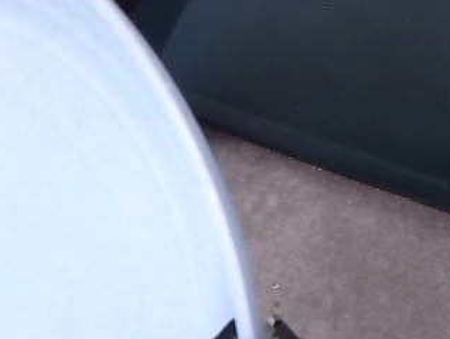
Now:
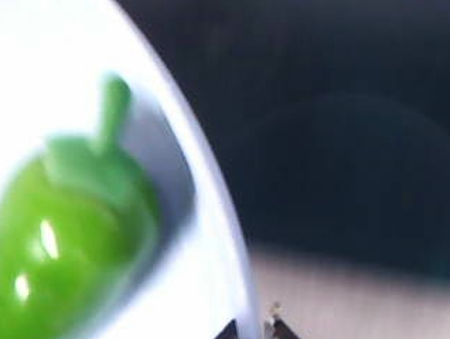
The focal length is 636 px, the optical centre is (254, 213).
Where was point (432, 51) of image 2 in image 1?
out of view
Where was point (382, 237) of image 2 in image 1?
[421, 172]
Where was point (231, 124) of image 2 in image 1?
[322, 69]
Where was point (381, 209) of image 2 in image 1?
[425, 152]
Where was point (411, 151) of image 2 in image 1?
out of view
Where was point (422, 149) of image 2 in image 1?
out of view
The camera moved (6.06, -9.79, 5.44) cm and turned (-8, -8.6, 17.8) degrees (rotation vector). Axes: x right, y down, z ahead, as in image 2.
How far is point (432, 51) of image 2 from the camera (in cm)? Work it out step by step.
Same point in image 1: out of view, so can't triangulate
Depth ≈ 21.7 cm
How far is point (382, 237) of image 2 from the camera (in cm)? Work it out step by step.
Same point in image 1: (421, 172)
Lens distortion: small
Without the rotation = (421, 172) rotated by (8, 8.6, -17.8) degrees = (495, 9)
Parallax in y = 9 - 237 = -228 px
Pixels from centre = 9 - 213 = -204 px
Depth = (focal length · move down - pixels from centre · move ahead) / parallax = (636 · (-9.79) - (-204) · 5.44) / (-228) = (-6226.44 - (-1109.76)) / (-228) = -5116.68 / (-228) = 22.4 cm
